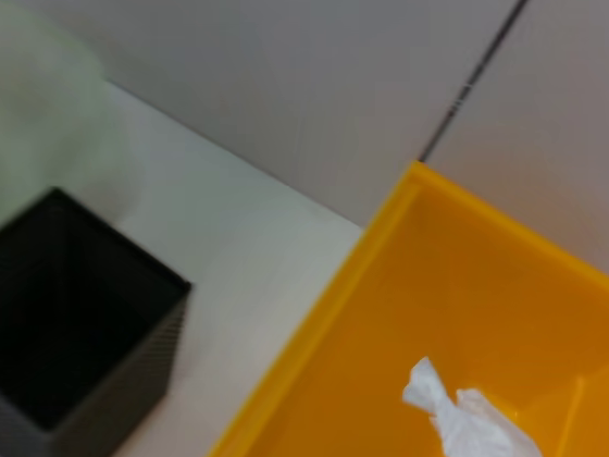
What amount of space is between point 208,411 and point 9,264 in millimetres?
130

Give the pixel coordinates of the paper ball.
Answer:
[477,442]

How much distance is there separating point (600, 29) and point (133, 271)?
0.220m

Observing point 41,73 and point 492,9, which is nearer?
point 492,9

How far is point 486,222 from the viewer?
330mm

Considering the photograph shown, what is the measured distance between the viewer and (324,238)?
1.368ft

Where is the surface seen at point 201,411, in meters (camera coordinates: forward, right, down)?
(0.334, -0.052, 0.093)

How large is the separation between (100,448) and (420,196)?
191mm

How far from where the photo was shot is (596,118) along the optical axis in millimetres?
311

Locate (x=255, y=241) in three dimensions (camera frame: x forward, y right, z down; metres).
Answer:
(0.404, -0.030, 0.008)

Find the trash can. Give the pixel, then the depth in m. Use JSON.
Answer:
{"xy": [343, 411], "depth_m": 0.353}

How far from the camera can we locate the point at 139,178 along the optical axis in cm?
40.8

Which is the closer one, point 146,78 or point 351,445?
point 351,445

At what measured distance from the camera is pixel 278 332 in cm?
37.2

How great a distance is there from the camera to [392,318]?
38.7cm

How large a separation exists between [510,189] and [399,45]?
0.098m

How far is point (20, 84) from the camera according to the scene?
398 mm

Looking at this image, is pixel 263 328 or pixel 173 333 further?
pixel 263 328

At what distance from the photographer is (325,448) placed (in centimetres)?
34.0
